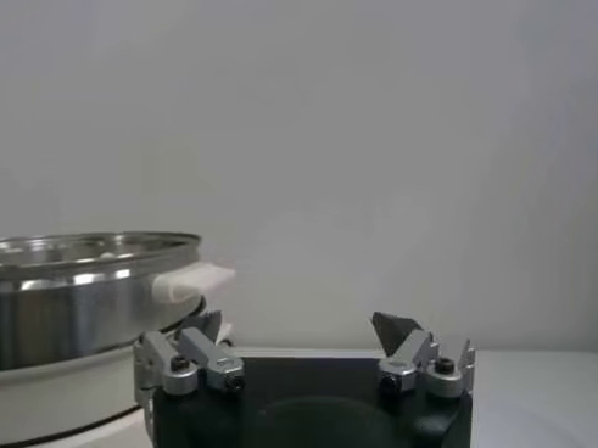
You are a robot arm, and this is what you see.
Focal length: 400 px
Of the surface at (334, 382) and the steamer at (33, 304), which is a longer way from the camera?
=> The steamer at (33, 304)
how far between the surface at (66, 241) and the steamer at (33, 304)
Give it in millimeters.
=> 253mm
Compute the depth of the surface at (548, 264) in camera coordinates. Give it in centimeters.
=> 58.7cm
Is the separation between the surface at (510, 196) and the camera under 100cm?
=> Yes
